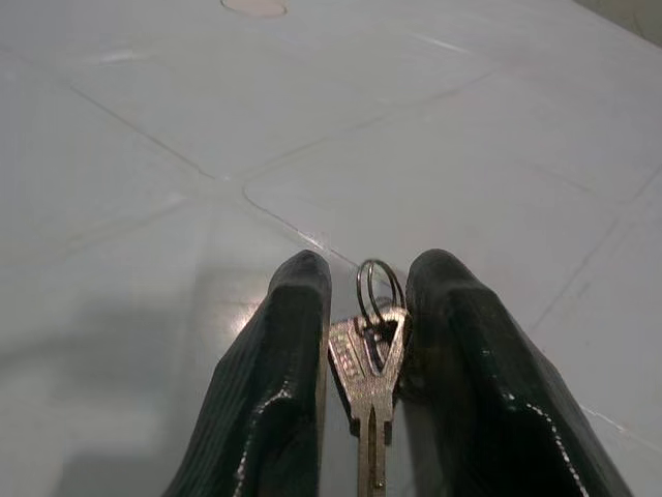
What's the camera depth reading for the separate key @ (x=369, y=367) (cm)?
10 cm
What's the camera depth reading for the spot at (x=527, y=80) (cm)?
27 cm
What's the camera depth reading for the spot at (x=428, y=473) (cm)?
9 cm
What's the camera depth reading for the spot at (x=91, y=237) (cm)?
12 cm
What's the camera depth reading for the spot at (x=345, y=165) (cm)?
17 cm
